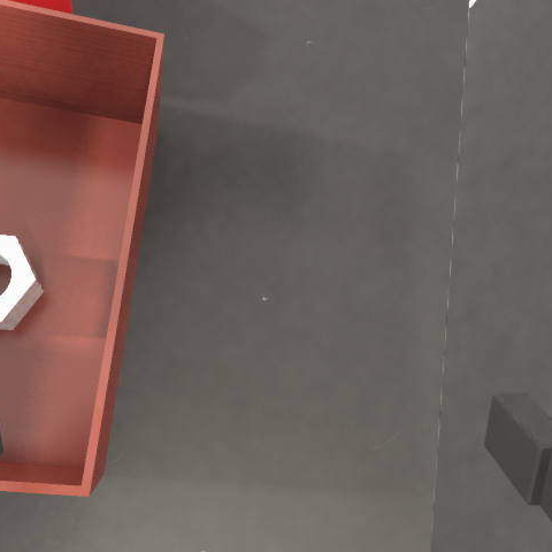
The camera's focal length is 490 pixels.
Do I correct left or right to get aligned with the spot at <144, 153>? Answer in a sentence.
From the hand's current position, the spot at <144, 153> is to the left.
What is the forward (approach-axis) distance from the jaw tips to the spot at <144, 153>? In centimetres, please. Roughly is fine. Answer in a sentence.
Measured along the approach axis, the fingertips are short of the spot at <144, 153> by 11 cm.
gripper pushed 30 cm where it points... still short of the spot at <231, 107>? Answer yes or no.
No
